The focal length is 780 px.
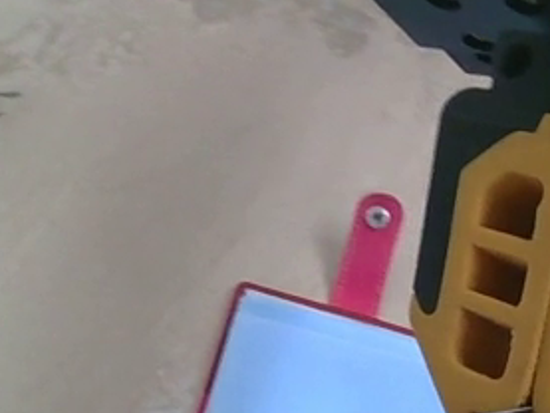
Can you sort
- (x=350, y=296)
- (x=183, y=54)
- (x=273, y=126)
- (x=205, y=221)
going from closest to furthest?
(x=350, y=296), (x=205, y=221), (x=273, y=126), (x=183, y=54)

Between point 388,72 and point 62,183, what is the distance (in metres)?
0.217

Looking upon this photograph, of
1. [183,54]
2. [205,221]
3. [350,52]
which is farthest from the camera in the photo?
[350,52]

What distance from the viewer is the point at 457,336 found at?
13.0 centimetres

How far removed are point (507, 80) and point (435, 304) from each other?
39mm

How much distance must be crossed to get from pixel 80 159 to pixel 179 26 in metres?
0.131

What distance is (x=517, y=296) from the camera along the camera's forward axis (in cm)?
13.0

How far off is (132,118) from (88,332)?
135 mm

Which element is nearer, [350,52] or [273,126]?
[273,126]

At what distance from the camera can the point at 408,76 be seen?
0.484m

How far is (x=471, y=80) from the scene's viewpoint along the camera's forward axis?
1.628 feet

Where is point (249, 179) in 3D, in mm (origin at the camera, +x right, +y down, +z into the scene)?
(-12, -12, 390)

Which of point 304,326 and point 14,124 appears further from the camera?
point 14,124

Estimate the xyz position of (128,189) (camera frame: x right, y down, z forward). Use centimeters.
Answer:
(-6.8, -0.7, 37.0)

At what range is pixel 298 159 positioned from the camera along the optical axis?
40.9cm

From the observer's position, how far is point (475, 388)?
4.98 inches

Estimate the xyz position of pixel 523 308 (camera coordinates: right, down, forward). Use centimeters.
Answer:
(3.9, 1.6, 12.0)

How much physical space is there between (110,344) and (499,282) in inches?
8.24

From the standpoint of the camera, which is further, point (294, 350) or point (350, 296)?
point (350, 296)

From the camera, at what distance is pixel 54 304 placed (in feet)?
1.035

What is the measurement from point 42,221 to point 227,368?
0.110 metres

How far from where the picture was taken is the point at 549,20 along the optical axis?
128 millimetres

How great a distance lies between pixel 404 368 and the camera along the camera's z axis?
1.041 feet
